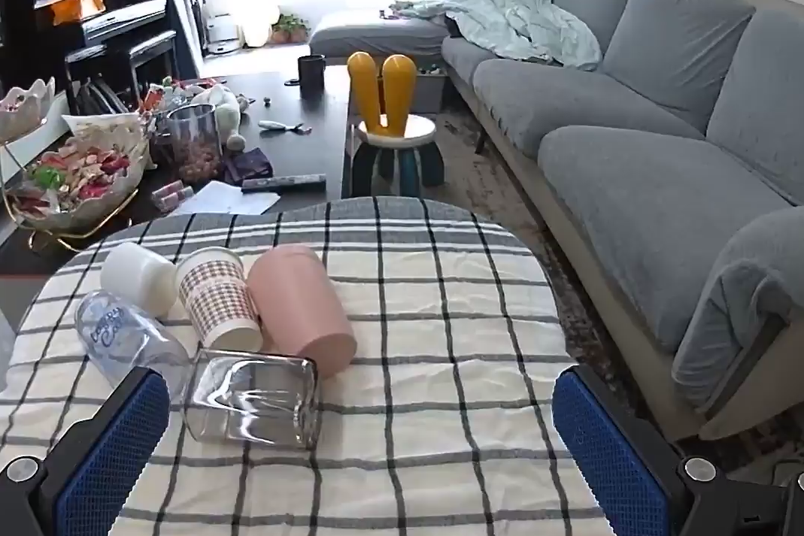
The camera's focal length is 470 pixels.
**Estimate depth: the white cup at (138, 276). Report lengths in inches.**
approx. 15.9 in

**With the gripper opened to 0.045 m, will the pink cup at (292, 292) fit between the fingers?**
no

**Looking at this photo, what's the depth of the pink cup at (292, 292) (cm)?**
approx. 37.4 cm

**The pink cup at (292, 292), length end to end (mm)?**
approx. 119 mm

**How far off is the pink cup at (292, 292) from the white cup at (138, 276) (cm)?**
approx. 15.9 cm

